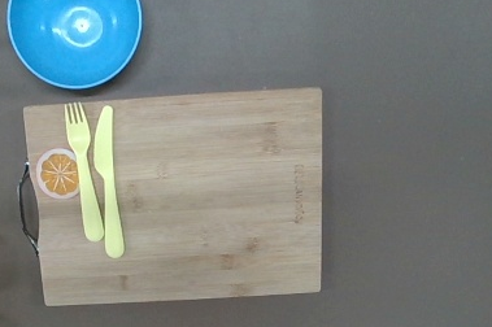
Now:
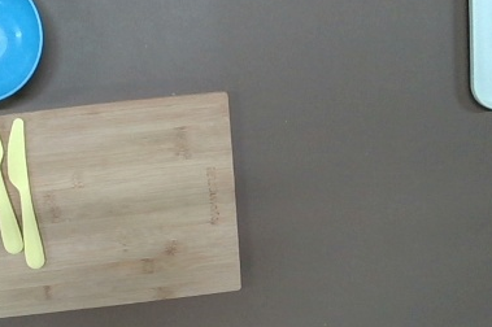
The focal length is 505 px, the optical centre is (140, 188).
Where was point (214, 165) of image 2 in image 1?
[303, 163]
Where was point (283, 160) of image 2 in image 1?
[374, 161]
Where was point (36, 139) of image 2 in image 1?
[125, 127]
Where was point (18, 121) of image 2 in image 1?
[108, 108]
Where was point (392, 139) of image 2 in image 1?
out of view
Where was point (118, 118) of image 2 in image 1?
[208, 110]
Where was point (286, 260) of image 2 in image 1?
[369, 264]
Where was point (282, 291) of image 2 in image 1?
[362, 296]
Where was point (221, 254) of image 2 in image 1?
[303, 255]
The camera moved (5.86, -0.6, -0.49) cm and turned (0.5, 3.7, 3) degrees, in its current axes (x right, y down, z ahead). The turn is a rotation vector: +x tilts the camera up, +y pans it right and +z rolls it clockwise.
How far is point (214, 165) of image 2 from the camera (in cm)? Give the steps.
Match in image 1: (303, 163)
Lens distortion: small
Corrected for the turn = (303, 163) rotated by (-0.5, -3.7, -3) degrees = (266, 160)
Disparity in x = 266 - 214 = 52 px
Pixels from centre = 266 - 140 = 126 px
Depth = (focal length * move right - pixels from centre * move ahead) / disparity = (505 * 5.86 - 126 * (-0.49)) / 52 = (2959.3 - (-61.74)) / 52 = 3021.04 / 52 = 58.1 cm
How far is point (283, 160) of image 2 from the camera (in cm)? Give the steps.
Match in image 1: (374, 161)
Lens distortion: small
Corrected for the turn = (374, 161) rotated by (-0.5, -3.7, -3) degrees = (334, 155)
Disparity in x = 334 - 283 = 51 px
Pixels from centre = 334 - 140 = 194 px
Depth = (focal length * move right - pixels from centre * move ahead) / disparity = (505 * 5.86 - 194 * (-0.49)) / 51 = (2959.3 - (-95.06)) / 51 = 3054.36 / 51 = 59.9 cm
